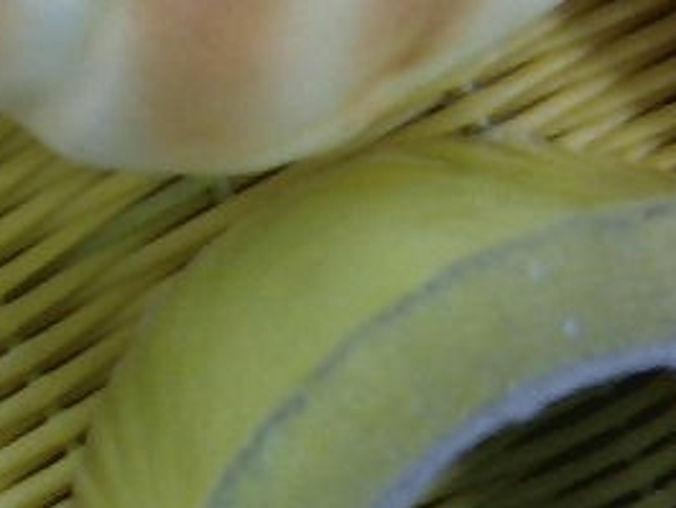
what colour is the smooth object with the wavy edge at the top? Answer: It's whitish with soft orange-brown stripes.
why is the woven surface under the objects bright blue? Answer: it isn't, it's yellowish-brown
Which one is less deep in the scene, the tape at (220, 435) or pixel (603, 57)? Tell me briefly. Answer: the tape at (220, 435)
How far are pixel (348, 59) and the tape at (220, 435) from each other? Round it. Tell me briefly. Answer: It's about 4cm.
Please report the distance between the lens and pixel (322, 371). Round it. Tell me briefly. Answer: It's about 11cm away.
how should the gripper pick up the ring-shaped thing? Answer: Put one finger through the hole and close gently on the ring's wall.
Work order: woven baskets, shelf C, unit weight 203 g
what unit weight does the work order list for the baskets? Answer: 203 g
